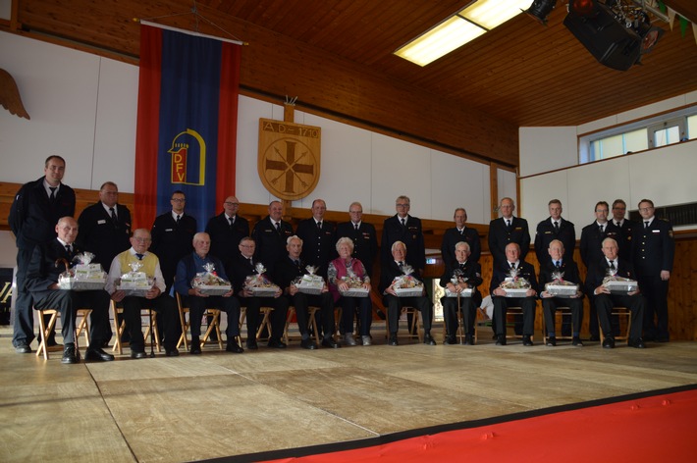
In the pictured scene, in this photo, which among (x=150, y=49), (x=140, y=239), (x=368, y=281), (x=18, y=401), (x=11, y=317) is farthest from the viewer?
(x=11, y=317)

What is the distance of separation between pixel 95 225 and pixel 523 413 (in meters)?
4.27

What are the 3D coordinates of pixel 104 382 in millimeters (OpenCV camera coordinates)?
(-1458, 900, 3166)

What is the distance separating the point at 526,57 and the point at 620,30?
3310 mm

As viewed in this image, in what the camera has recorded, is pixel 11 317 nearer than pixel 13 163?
No

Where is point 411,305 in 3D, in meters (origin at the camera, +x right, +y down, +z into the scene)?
(0.70, 0.82, 5.89)

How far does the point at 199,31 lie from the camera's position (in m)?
7.72

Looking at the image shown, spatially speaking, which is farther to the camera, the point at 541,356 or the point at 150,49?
the point at 150,49

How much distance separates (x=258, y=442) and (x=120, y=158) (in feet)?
20.6

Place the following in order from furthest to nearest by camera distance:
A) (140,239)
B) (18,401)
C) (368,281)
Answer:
(368,281) → (140,239) → (18,401)

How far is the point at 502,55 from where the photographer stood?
8.69 metres

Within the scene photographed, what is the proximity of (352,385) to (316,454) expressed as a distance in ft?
4.37

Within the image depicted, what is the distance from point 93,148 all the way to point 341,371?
5208 mm

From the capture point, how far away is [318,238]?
611 centimetres

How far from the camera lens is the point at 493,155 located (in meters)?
11.2

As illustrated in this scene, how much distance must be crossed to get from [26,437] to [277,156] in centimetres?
666

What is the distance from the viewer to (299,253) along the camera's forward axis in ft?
18.7

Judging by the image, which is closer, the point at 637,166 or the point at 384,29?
the point at 384,29

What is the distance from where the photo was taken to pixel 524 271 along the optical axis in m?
6.11

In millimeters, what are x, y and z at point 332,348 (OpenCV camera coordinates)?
(-160, 1162, 5246)

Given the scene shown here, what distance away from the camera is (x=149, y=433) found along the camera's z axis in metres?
2.03

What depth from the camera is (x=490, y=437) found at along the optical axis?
197 centimetres

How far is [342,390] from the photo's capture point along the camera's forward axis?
294cm
